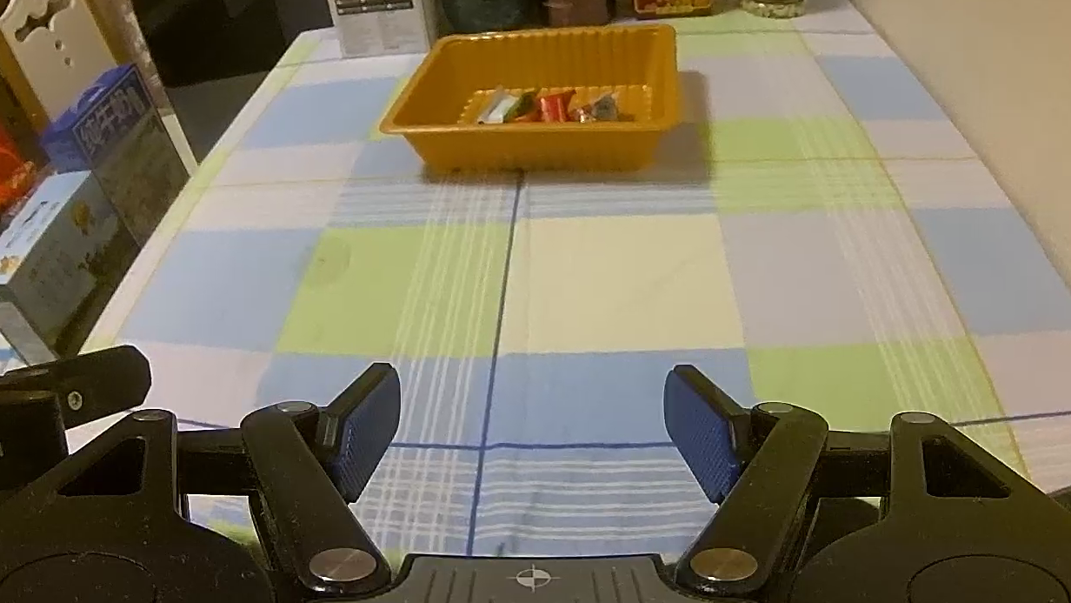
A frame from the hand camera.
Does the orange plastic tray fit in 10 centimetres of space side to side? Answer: no
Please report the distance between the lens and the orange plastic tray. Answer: 69.6 centimetres
